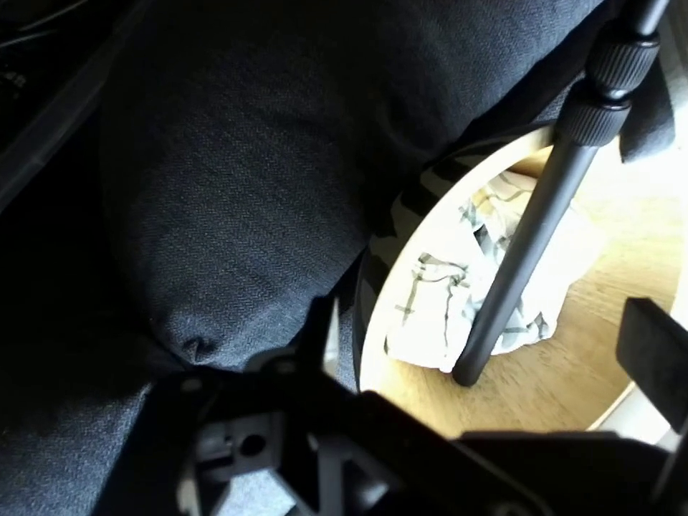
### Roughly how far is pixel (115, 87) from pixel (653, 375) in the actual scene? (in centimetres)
The distance is about 47.9 centimetres.

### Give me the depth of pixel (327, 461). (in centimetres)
Looks like 9.6 centimetres.

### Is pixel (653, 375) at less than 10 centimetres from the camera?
nope

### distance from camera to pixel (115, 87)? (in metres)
Pixel (115, 87) sits about 0.477 metres away.

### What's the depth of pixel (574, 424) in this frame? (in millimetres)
I'd estimate 468 millimetres.

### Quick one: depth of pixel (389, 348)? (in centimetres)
42.1 centimetres.

